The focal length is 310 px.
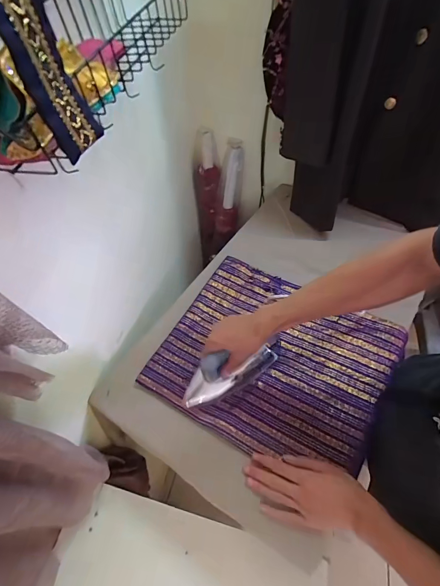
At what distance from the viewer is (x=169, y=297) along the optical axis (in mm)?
1056

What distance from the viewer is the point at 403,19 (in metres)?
0.538

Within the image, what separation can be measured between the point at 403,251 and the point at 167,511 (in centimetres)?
63.1

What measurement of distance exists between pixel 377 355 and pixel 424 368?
100 millimetres

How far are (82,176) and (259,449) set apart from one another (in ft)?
2.365

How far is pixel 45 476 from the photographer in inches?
18.51

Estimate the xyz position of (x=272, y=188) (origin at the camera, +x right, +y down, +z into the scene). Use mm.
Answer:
(161, -319, 951)

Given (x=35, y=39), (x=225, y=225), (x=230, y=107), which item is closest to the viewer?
(x=35, y=39)

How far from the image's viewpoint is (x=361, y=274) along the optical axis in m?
0.408

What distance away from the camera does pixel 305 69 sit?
2.312ft

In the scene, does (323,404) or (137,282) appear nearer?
(323,404)

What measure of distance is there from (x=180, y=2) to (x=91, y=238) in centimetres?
59.3

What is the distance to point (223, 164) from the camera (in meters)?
0.945

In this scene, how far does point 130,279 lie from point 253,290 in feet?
1.472

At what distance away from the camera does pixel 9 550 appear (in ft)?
1.516

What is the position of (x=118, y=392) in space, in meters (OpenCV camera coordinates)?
(-0.207, 0.204, 0.637)

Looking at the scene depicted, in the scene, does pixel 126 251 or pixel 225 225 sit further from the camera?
pixel 225 225

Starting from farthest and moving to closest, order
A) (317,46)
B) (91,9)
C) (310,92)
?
1. (310,92)
2. (317,46)
3. (91,9)

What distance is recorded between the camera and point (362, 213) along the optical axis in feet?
2.802

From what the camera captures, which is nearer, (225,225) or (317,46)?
(317,46)

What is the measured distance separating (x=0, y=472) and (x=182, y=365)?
330mm

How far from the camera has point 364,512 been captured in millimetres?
436

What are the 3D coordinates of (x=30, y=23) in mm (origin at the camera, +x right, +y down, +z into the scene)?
(-132, -188, 217)
